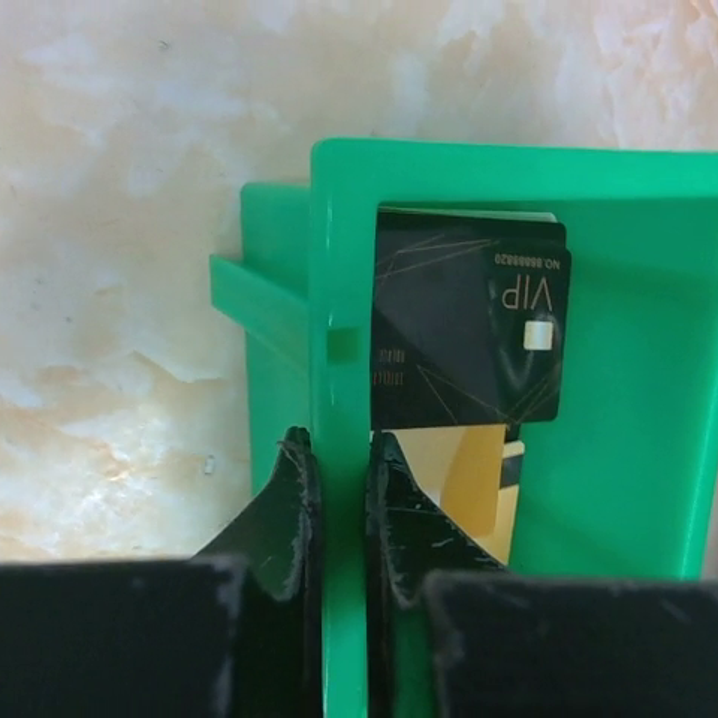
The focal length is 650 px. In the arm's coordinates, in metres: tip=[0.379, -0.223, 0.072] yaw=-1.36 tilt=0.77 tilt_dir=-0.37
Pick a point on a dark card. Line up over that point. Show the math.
Dark card: pixel (470, 287)
Going straight down, the gripper lands at: (280, 396)
Error right in the image ≈ 0.040 m
Error up in the image ≈ 0.032 m
Image right, in the arm's axes = (cos(yaw), sin(yaw)) = (cos(-1.36), sin(-1.36)) = (0.209, -0.978)
Image up, in the arm's axes = (-sin(yaw), cos(yaw)) = (0.978, 0.209)
Move = error right × image right + error up × image up = 0.040 × (0.209, -0.978) + 0.032 × (0.978, 0.209) = (0.040, -0.032) m
Goal = tip + move = (0.379, -0.223) + (0.040, -0.032) = (0.419, -0.255) m
Distance to move = √(0.040² + (-0.032)²) = 0.051 m
Lined up already (within 0.02 m)? 0.051 ≥ 0.02, so no
